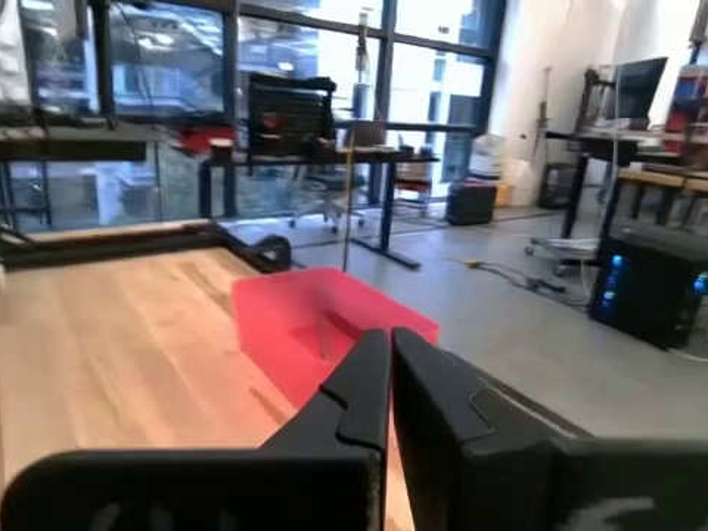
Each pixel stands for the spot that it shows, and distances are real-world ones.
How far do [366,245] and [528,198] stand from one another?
8.738ft

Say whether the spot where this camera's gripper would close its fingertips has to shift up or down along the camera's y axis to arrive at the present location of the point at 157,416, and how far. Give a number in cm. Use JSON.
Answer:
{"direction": "down", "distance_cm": 10.1}

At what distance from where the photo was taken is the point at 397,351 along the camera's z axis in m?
0.090

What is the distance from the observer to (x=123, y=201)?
10.784ft

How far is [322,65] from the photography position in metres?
4.084

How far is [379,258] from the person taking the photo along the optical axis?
3628mm

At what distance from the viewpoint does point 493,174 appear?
5.469 metres

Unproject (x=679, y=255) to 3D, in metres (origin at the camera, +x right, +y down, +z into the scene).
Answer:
(1.673, -0.050, 2.478)

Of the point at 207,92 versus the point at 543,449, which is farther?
the point at 207,92

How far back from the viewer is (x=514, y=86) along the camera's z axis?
5198mm

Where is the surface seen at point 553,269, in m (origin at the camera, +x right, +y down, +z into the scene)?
(1.527, 0.028, 3.686)

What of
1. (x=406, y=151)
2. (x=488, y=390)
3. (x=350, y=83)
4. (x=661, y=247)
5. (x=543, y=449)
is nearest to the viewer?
(x=543, y=449)

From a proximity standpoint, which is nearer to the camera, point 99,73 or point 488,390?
point 488,390

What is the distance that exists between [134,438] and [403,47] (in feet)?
15.858

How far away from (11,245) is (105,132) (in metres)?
0.489

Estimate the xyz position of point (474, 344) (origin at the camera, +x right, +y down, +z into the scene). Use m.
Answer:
(0.606, 0.398, 2.431)

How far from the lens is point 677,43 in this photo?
373.8 cm

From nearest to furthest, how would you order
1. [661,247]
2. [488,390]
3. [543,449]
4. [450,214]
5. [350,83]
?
[543,449]
[488,390]
[661,247]
[350,83]
[450,214]

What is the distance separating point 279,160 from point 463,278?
1.571m

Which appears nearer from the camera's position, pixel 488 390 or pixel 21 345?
pixel 488 390

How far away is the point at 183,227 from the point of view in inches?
32.88

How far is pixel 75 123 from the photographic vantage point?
1062 millimetres

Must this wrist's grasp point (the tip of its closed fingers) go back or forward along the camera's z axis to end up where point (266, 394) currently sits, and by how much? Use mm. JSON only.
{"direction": "forward", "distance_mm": 307}

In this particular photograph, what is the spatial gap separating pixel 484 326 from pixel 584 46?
3.730 meters

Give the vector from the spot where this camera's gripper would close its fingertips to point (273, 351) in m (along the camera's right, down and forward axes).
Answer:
(-0.077, 0.055, 0.300)

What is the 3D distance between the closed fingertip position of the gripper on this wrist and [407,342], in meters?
0.016

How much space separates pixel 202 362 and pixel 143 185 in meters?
3.235
